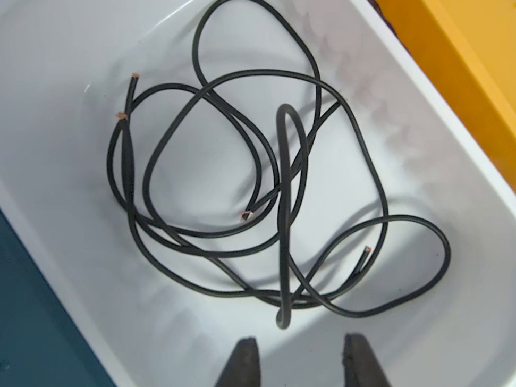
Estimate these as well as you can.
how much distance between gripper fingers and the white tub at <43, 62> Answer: 0.171 m.
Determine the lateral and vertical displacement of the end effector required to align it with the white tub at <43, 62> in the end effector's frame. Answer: 0.119 m to the left, 0.048 m up.
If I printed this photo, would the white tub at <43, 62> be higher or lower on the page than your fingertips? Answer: Higher.
